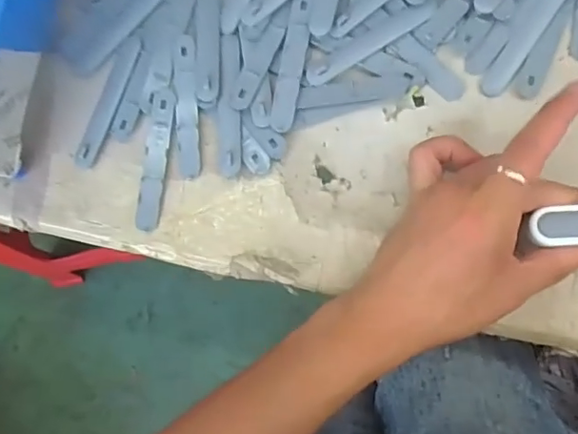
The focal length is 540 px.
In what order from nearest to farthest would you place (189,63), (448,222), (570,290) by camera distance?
(448,222) < (570,290) < (189,63)

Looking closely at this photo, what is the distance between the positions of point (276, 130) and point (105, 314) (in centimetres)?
82.8

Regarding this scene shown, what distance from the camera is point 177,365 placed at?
1059mm

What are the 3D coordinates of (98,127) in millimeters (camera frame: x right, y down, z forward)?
(-128, -60, 369)

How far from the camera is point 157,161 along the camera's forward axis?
0.36 m

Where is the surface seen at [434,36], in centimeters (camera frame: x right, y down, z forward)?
(9.5, -11.6, 35.2)

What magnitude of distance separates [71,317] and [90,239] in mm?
780

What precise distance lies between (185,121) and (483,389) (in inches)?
11.86

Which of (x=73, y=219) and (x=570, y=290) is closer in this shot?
(x=570, y=290)

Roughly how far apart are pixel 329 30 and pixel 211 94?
8.7 cm

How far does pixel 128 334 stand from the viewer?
41.47 inches

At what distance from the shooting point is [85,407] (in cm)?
98.9

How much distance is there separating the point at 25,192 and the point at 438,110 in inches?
11.07

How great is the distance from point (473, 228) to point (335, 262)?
0.10 metres

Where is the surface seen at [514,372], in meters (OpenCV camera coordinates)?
(0.179, 0.123, 0.415)

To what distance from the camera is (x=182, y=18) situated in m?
0.37

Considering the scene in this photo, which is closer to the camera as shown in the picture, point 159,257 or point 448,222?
point 448,222

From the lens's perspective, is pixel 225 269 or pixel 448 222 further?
pixel 225 269

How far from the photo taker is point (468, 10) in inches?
13.73

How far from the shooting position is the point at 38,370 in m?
1.05

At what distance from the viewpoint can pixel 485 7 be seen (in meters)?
0.34

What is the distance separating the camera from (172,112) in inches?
14.29

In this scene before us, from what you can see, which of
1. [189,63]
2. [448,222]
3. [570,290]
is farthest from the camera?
[189,63]
